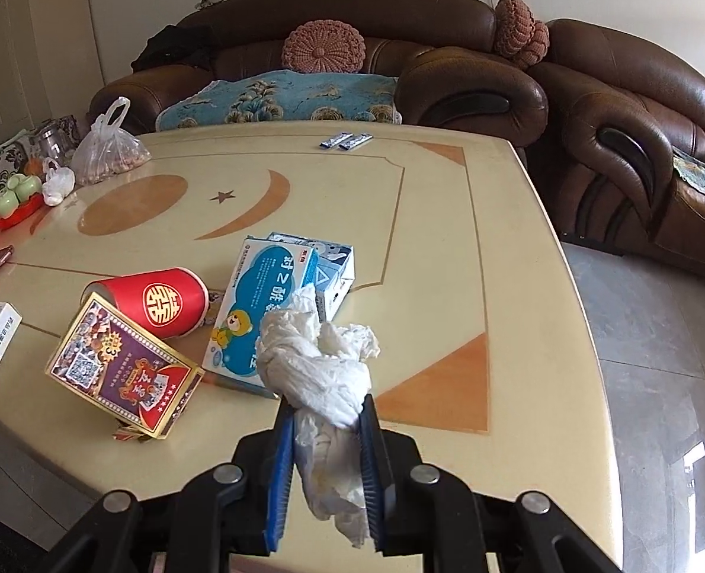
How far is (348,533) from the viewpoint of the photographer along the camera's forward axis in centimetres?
9.7

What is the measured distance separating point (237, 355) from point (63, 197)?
639 millimetres

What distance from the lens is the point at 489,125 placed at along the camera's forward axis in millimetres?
995

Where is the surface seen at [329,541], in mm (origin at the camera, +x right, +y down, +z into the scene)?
(-11, 150, 177)

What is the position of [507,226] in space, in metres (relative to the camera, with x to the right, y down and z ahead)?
(0.196, -0.078, 0.428)

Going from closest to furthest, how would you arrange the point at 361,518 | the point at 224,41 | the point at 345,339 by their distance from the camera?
the point at 361,518 < the point at 345,339 < the point at 224,41

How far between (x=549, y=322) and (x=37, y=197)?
2.950 ft

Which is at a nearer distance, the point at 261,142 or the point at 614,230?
the point at 261,142

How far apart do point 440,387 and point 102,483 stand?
10.43 inches

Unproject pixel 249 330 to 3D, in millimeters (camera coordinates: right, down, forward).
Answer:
(-73, 31, 251)

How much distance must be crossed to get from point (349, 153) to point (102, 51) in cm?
276.1

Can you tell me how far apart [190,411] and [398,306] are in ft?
0.64

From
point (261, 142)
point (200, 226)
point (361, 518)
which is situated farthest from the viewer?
point (261, 142)

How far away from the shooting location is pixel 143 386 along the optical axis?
0.20 metres

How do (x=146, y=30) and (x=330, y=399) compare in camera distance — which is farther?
(x=146, y=30)

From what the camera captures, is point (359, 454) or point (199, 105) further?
point (199, 105)

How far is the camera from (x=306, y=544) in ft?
0.57

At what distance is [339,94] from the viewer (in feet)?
3.70

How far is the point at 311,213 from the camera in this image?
0.44m

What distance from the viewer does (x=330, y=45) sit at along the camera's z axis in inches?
51.73

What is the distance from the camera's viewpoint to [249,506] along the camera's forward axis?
0.216ft

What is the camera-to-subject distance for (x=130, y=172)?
612 millimetres

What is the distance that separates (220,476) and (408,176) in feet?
1.69
